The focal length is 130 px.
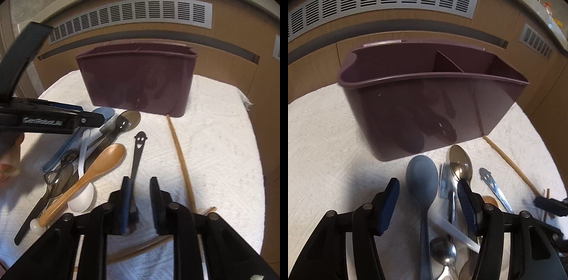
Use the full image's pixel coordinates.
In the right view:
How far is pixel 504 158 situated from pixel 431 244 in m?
0.151

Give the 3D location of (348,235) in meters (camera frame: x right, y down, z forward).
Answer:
(-0.086, 0.102, 0.095)

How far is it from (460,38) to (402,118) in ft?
0.961

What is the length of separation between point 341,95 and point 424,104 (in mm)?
200

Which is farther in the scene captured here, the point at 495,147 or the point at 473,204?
the point at 495,147

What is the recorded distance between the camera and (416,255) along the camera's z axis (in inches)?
3.67

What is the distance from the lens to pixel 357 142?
0.154 m

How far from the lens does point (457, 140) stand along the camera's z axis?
0.164 metres

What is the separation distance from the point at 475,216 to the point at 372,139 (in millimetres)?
100

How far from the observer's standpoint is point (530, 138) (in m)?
0.206

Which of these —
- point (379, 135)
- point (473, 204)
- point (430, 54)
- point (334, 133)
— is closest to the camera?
point (473, 204)

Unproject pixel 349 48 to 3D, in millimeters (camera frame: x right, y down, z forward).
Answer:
(-160, -190, 189)

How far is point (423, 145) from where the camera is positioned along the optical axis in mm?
147

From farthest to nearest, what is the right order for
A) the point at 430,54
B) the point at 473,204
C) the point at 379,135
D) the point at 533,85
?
1. the point at 533,85
2. the point at 430,54
3. the point at 379,135
4. the point at 473,204

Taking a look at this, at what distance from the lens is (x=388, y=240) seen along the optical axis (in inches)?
3.88

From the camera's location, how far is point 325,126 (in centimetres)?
15.8

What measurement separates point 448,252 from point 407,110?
135 millimetres

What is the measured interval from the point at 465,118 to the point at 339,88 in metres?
0.249

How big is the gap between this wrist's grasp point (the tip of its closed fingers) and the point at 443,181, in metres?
0.019

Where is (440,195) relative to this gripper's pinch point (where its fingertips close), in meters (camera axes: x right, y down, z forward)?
(0.014, 0.018, 0.003)

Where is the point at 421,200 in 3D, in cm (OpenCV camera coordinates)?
(-0.6, 5.4, 11.0)

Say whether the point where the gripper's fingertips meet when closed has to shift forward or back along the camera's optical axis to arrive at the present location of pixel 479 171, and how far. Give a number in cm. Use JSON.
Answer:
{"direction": "forward", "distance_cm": 2.7}

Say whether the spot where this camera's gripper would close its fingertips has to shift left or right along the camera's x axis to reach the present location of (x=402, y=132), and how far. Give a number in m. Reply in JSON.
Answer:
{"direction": "left", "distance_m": 0.022}

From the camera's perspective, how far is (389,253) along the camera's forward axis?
9.0 cm

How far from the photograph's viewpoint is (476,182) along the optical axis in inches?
5.80

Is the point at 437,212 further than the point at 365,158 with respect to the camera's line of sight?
No
